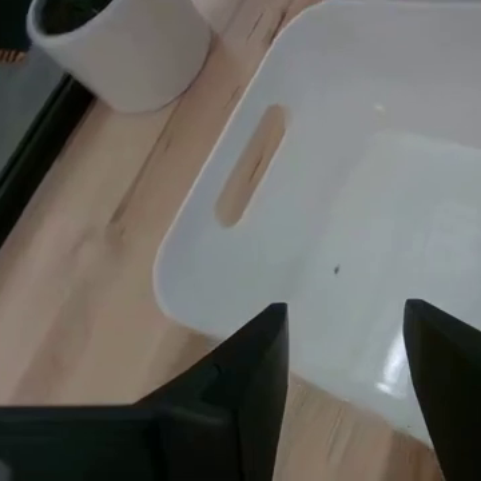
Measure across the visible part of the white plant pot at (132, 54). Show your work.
Physical span ≈ 10.0 cm
Edge pixels: (51, 56), (205, 56)
Span in the image = 205 − 51 = 154 px
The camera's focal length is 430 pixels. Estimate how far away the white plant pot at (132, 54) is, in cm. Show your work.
Distance = focal length × physical span / span in the image = 430 × 10.0 / 154 = 27.9 cm
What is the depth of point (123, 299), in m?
0.264
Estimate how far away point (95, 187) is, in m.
0.316
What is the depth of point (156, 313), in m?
0.251
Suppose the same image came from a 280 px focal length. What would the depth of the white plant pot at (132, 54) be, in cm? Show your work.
Distance = focal length × physical span / span in the image = 280 × 10.0 / 154 = 18.2 cm
